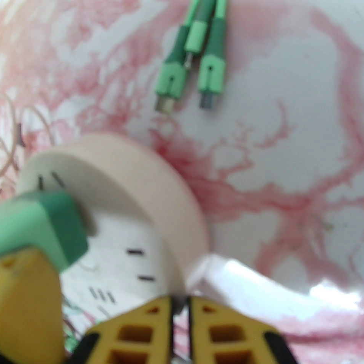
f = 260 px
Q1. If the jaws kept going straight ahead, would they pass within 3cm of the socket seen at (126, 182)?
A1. nope

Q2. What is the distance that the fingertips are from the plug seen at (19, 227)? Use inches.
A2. 2.7in

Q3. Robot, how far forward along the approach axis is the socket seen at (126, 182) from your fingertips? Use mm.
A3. 15mm

